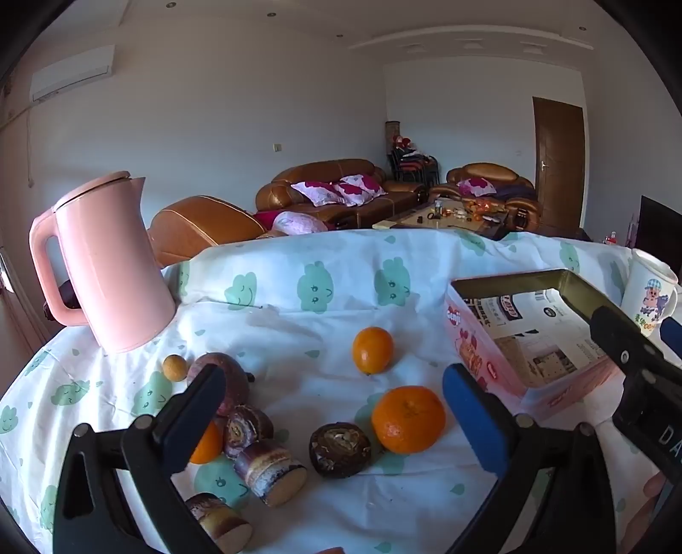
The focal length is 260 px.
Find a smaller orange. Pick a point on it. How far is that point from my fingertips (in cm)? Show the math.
Where the fingertips would meet: at (333, 359), depth ≈ 13.1 cm
Smaller orange: at (373, 345), depth ≈ 20.4 cm
Forward = object depth − fingertip depth = 20.4 − 13.1 = 7.3 cm
Right of the fingertips ≈ 3.2 cm
Down from the fingertips ≈ 0.8 cm
Straight-line distance = √(forward² + right² + down²) = √(7.3² + 3.2² + 0.8²) = 8.0 cm
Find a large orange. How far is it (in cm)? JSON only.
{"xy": [408, 418], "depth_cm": 13.4}
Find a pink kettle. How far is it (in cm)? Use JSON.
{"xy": [138, 304], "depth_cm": 26.0}
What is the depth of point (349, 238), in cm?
32.4
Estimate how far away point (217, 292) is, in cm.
32.3
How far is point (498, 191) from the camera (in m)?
2.759
